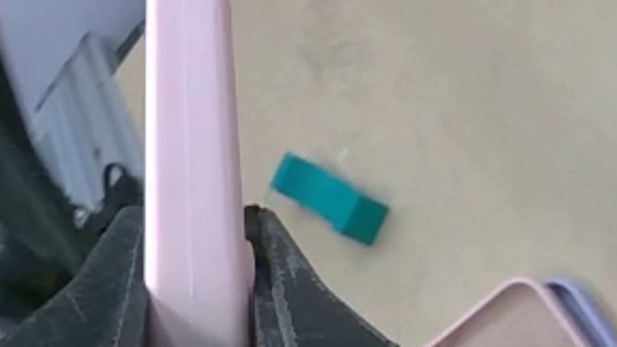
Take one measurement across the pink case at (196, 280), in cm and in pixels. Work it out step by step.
Physical span ≈ 1.3 cm
Edge pixels: (146, 280), (251, 280)
Span in the image = 251 - 146 = 105 px
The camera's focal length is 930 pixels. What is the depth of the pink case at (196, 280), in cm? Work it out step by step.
Distance = focal length × physical span / span in the image = 930 × 1.3 / 105 = 11.5 cm
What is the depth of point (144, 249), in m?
0.115
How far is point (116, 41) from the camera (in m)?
0.892
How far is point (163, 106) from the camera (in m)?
0.126
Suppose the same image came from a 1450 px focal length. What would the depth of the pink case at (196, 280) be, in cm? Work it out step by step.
Distance = focal length × physical span / span in the image = 1450 × 1.3 / 105 = 18.0 cm
